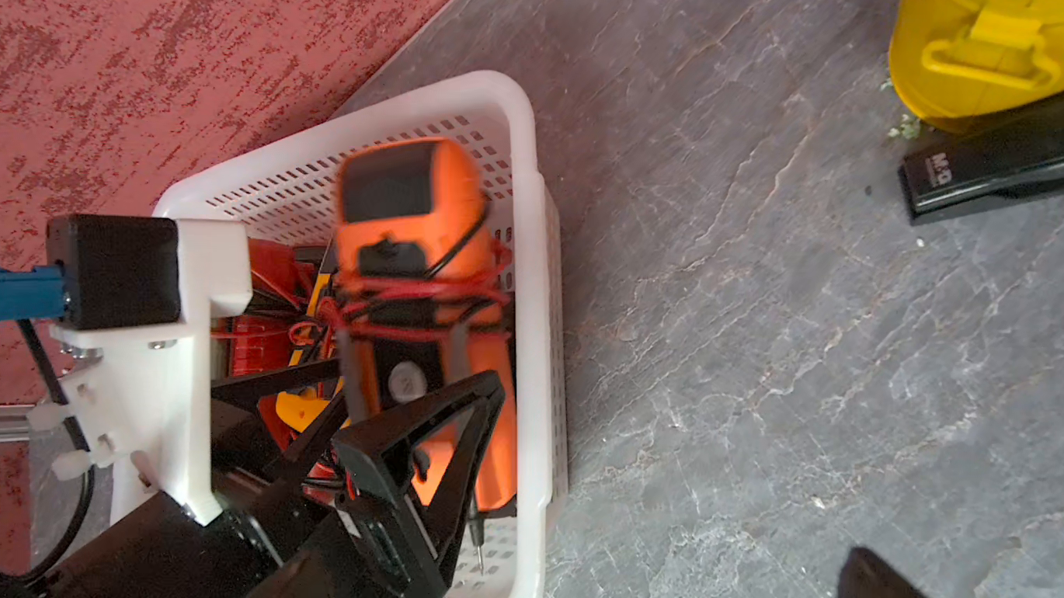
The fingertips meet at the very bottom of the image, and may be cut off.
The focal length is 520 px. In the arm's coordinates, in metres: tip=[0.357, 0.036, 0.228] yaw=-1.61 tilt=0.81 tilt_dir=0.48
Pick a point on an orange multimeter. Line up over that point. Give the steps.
Orange multimeter: at (416, 231)
Going straight down, the gripper lands at: (766, 468)
Error right in the picture ~ -0.125 m
Error up in the picture ~ 0.102 m
Picture right, in the arm's axes = (cos(yaw), sin(yaw)) = (cos(-1.61), sin(-1.61)) = (-0.039, -0.999)
Picture up, in the arm's axes = (-sin(yaw), cos(yaw)) = (0.999, -0.039)
Move = error right * picture right + error up * picture up = -0.125 * (-0.039, -0.999) + 0.102 * (0.999, -0.039) = (0.107, 0.121) m
Goal = tip + move = (0.357, 0.036) + (0.107, 0.121) = (0.464, 0.157) m
Distance to move = sqrt(0.107**2 + 0.121**2) = 0.162 m
Already lined up (within 0.02 m)? 0.162 >= 0.02, so no
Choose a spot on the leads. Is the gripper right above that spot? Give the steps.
Leads: at (419, 291)
Going straight down, the gripper lands at: (766, 468)
Error right in the picture ~ -0.126 m
Error up in the picture ~ 0.077 m
Picture right, in the arm's axes = (cos(yaw), sin(yaw)) = (cos(-1.61), sin(-1.61)) = (-0.039, -0.999)
Picture up, in the arm's axes = (-sin(yaw), cos(yaw)) = (0.999, -0.039)
Move = error right * picture right + error up * picture up = -0.126 * (-0.039, -0.999) + 0.077 * (0.999, -0.039) = (0.082, 0.123) m
Goal = tip + move = (0.357, 0.036) + (0.082, 0.123) = (0.439, 0.159) m
Distance to move = sqrt(0.082**2 + 0.123**2) = 0.148 m
Lined up (within 0.02 m)? 0.148 >= 0.02, so no
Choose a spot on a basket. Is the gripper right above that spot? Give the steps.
Basket: at (524, 151)
Going straight down, the gripper lands at: (766, 468)
Error right in the picture ~ -0.087 m
Error up in the picture ~ 0.143 m
Picture right, in the arm's axes = (cos(yaw), sin(yaw)) = (cos(-1.61), sin(-1.61)) = (-0.039, -0.999)
Picture up, in the arm's axes = (-sin(yaw), cos(yaw)) = (0.999, -0.039)
Move = error right * picture right + error up * picture up = -0.087 * (-0.039, -0.999) + 0.143 * (0.999, -0.039) = (0.146, 0.081) m
Goal = tip + move = (0.357, 0.036) + (0.146, 0.081) = (0.503, 0.117) m
Distance to move = sqrt(0.146**2 + 0.081**2) = 0.167 m
Lined up (within 0.02 m)? 0.167 >= 0.02, so no
